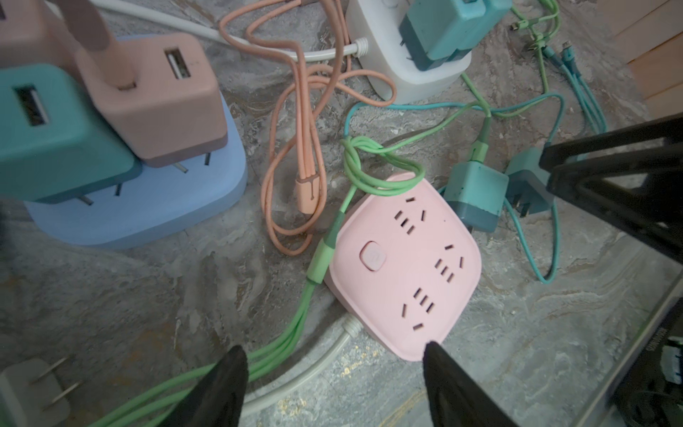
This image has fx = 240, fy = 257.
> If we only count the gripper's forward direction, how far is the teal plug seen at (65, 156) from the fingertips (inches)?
0.8 inches in the pointing direction.
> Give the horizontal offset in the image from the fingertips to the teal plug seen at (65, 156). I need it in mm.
It's 88 millimeters to the left.
